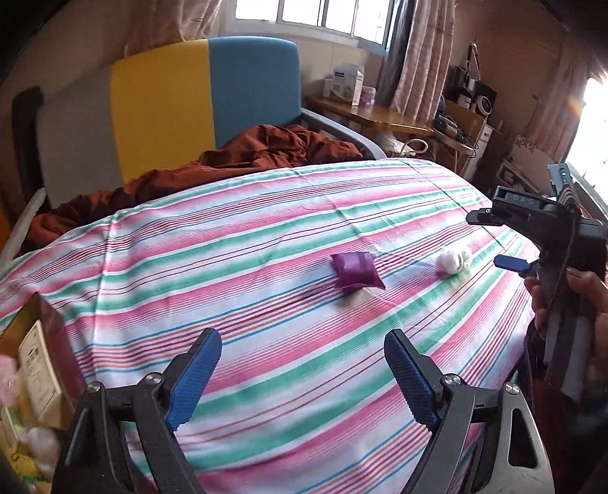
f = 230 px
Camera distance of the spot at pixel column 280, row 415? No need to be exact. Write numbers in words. sixteen centimetres
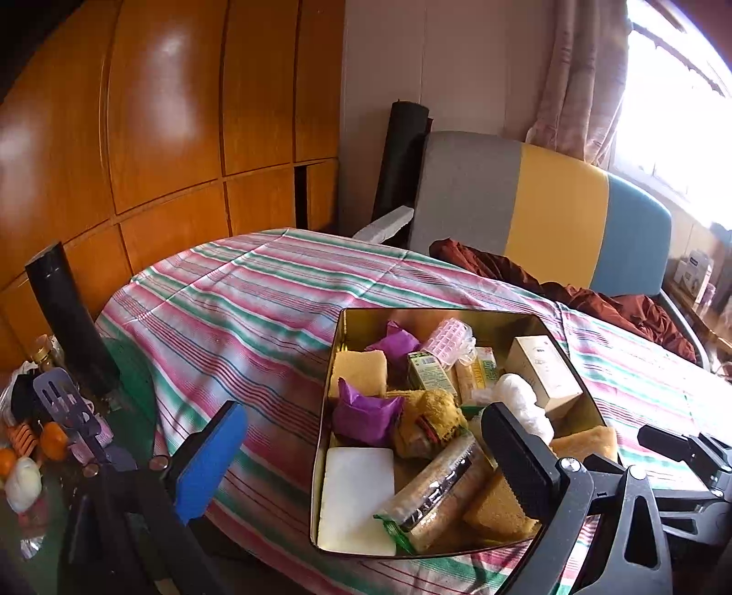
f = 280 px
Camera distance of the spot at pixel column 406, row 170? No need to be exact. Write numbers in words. one hundred four centimetres
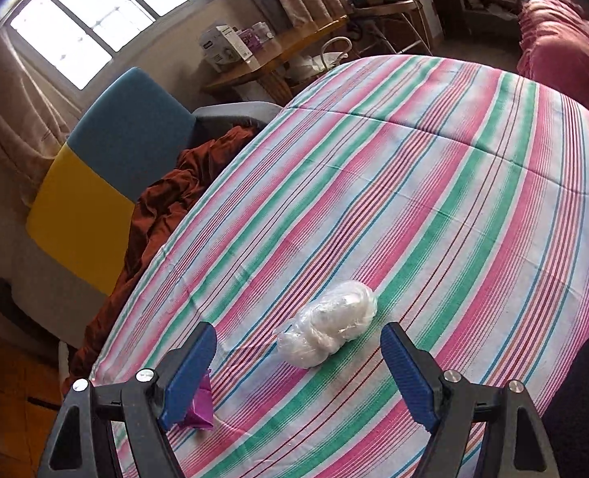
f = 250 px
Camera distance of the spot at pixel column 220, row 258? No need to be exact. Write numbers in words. thirty centimetres
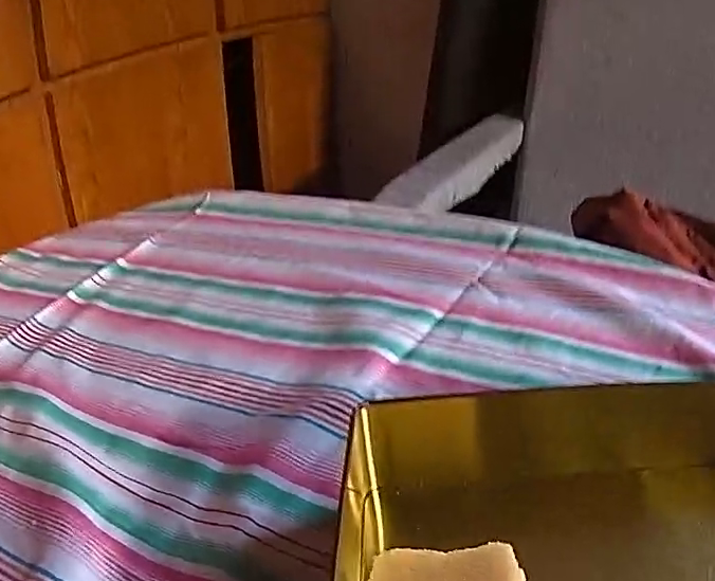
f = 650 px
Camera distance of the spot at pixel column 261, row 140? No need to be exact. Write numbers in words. one hundred seventeen centimetres
